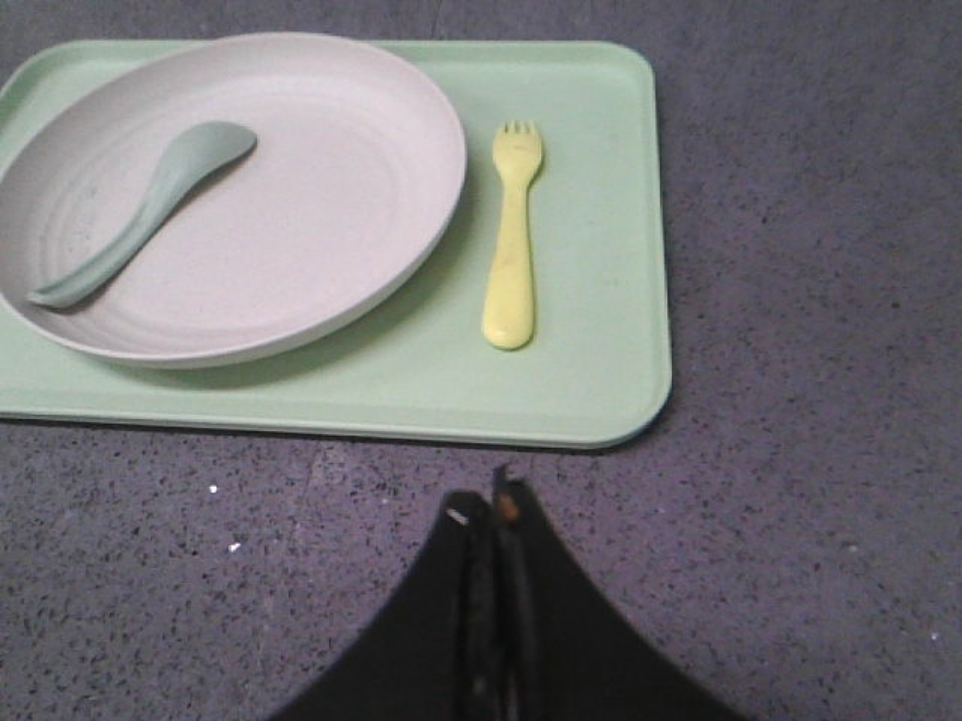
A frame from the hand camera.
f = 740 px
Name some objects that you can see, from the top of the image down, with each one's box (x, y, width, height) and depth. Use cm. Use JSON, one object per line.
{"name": "green tray", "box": [0, 41, 670, 407], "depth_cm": 30.7}
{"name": "yellow plastic fork", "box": [483, 120, 60, 230], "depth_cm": 32.1}
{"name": "gray-green spoon", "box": [27, 122, 230, 187], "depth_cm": 38.3}

